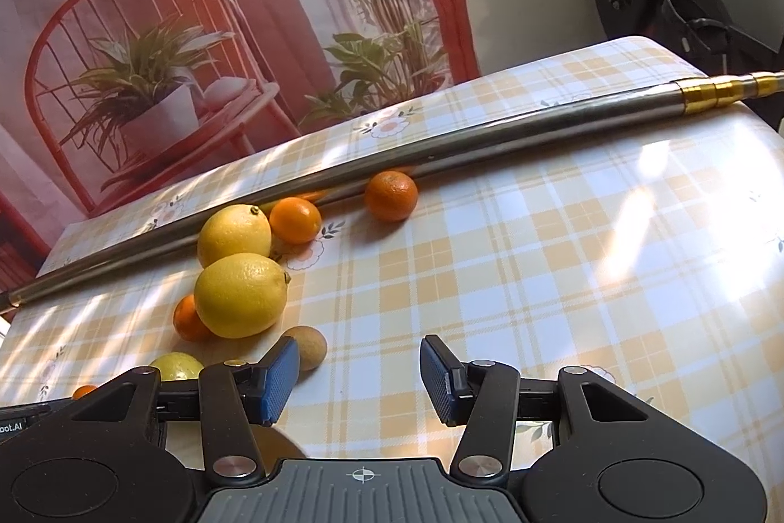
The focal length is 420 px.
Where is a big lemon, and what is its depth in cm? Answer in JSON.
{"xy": [242, 290], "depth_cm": 24.4}
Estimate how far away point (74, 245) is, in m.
0.53
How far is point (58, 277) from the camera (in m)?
0.42
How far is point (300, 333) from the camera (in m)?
0.23
